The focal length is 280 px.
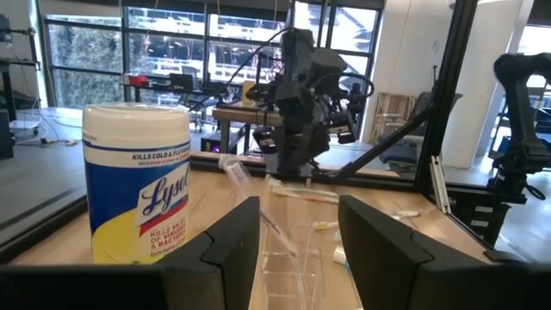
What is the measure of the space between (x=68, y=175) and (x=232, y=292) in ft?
11.134

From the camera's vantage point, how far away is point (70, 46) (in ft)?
14.704

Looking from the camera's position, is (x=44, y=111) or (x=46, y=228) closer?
(x=46, y=228)

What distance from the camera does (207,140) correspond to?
2673 mm

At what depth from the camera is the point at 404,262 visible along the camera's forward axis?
2.47 inches

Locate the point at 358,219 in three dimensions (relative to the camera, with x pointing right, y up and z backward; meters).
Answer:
(0.025, -0.019, -0.086)

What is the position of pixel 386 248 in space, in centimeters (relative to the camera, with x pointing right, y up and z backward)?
(2.8, -2.3, -7.0)

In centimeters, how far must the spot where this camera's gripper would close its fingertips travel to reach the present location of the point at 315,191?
60.0

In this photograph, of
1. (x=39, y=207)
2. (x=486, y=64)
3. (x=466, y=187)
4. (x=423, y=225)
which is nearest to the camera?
(x=423, y=225)

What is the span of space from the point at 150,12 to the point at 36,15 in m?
1.742

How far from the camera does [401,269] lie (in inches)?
2.51

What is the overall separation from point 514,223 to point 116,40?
5800 millimetres

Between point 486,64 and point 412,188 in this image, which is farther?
point 486,64

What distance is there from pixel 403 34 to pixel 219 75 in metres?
2.952

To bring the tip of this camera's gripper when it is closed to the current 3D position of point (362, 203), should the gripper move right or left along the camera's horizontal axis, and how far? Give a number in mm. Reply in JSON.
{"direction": "right", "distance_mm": 19}

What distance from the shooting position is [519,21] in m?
3.699

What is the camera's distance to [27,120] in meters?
3.775

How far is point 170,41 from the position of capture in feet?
14.526

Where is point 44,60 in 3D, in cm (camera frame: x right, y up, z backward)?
(-381.7, 158.7, -451.4)

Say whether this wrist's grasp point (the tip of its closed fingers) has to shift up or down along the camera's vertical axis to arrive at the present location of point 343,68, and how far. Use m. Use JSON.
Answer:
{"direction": "up", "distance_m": 0.177}

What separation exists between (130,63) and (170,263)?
528.8cm

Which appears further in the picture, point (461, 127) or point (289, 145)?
point (461, 127)

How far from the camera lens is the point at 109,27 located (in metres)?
4.412

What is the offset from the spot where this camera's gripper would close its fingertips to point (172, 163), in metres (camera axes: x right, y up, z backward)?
(-0.122, 0.013, -0.188)

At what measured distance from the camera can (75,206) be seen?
0.477 metres

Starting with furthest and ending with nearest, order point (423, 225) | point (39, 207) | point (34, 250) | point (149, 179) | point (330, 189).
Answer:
point (39, 207) > point (330, 189) > point (423, 225) > point (34, 250) > point (149, 179)

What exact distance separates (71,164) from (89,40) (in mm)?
2555
